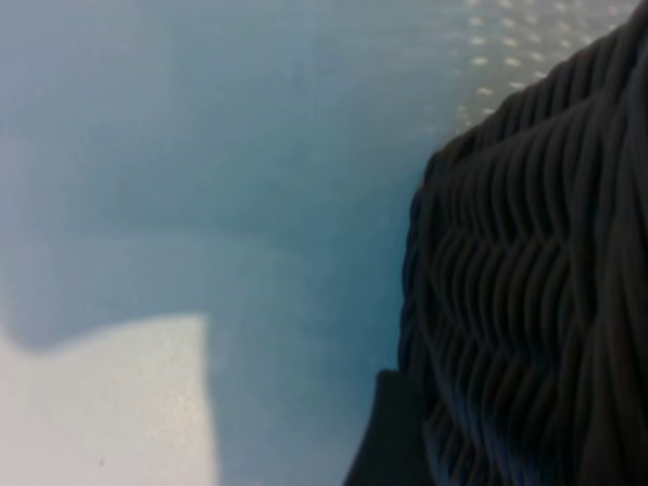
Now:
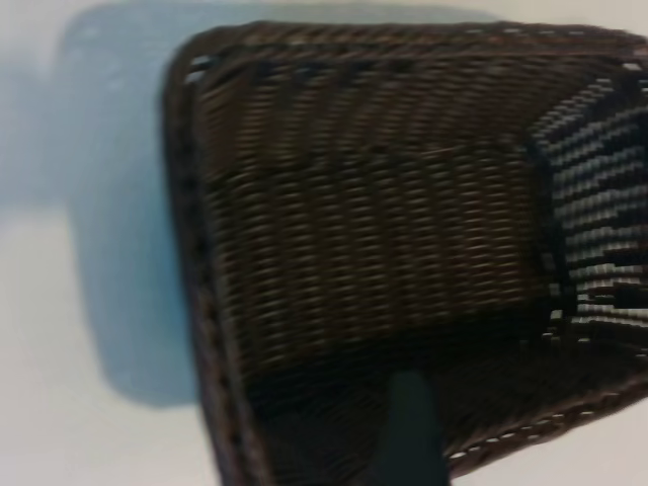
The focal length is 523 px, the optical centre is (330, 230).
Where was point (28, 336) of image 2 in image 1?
out of view
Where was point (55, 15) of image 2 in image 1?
out of view
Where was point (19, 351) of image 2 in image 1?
out of view
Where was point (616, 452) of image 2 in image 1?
out of view
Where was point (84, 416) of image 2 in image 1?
out of view
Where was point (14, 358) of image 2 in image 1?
out of view
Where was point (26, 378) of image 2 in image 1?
out of view
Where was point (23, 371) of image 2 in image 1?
out of view
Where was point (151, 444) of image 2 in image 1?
out of view
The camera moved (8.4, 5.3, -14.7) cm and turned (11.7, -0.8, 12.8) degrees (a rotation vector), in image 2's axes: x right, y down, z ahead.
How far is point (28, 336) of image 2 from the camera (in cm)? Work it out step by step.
Match in image 1: out of view, so can't triangulate
Depth ≈ 21.5 cm
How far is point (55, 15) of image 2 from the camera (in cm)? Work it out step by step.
Match in image 1: out of view, so can't triangulate
Depth ≈ 22.2 cm
